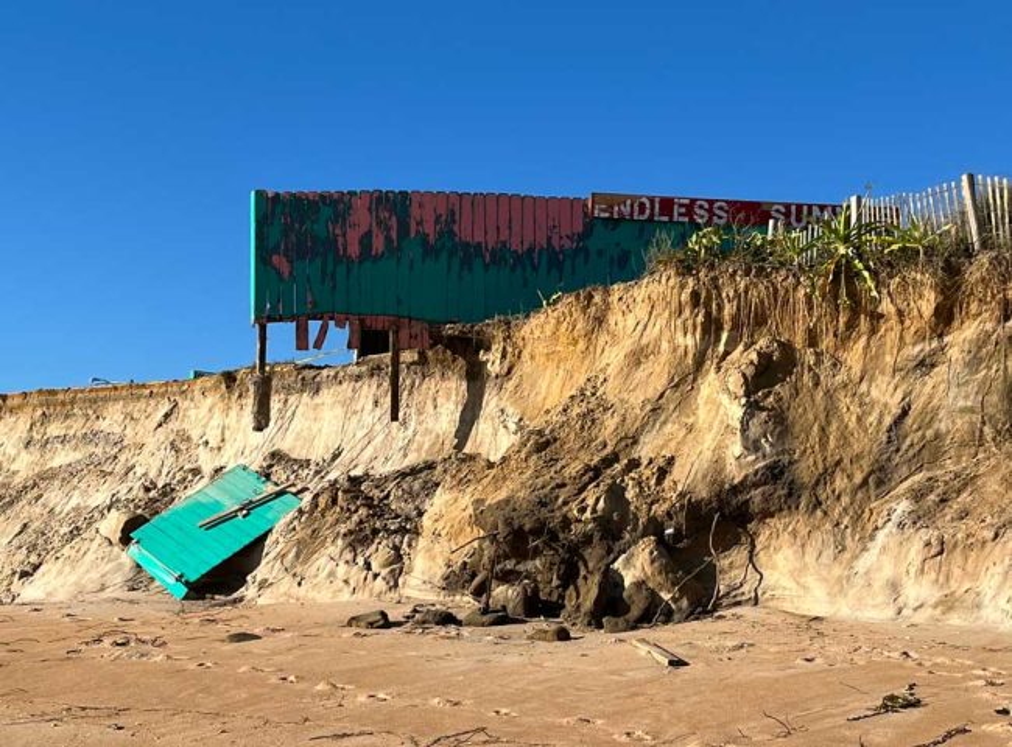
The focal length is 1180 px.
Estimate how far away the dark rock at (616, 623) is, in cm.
1111.7
